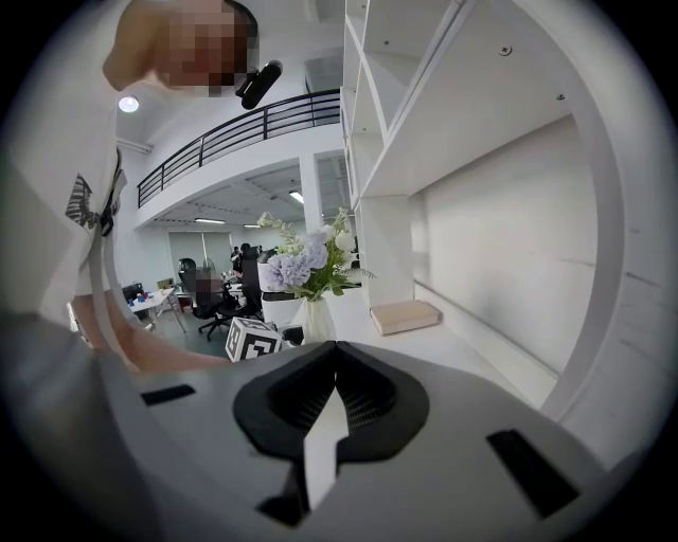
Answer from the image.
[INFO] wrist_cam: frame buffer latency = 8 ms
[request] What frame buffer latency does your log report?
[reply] The log reports a frame buffer latency of 8 ms.
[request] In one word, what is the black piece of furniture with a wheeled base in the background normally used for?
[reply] Sitting
[request] If I'm looking through this camera, how far away is point (x=377, y=303)?
[reply] 29.0 inches
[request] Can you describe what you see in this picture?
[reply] My gripper is in front of a white shelving unit holding a flower arrangement and a flat tan box, with a person at the left and an office with desks, black chairs and a railed upper level behind.
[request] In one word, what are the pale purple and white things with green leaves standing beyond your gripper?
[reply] Flowers
